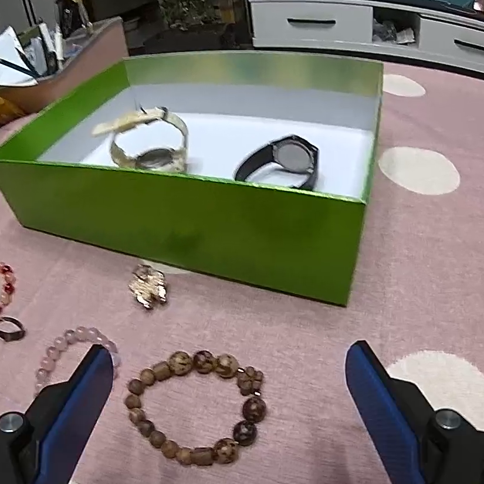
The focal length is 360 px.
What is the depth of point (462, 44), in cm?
126.1
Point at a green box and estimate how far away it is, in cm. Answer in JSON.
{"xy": [277, 238], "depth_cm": 17.2}
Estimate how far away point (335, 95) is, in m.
0.30
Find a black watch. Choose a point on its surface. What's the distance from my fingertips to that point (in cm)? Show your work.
Where the fingertips would meet: at (234, 352), depth: about 12.9 cm
Black watch: at (293, 153), depth: about 26.5 cm
Ahead = object depth - fingertip depth = 26.5 - 12.9 = 13.6 cm
Right of the fingertips: about 4.6 cm
Down from the fingertips: about -11.2 cm
Total distance = sqrt(ahead^2 + right^2 + down^2) = sqrt(13.6^2 + 4.6^2 + (-11.2)^2) = 18.2 cm
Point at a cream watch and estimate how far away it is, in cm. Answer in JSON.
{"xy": [163, 158], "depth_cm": 28.4}
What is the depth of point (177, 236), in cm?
20.1
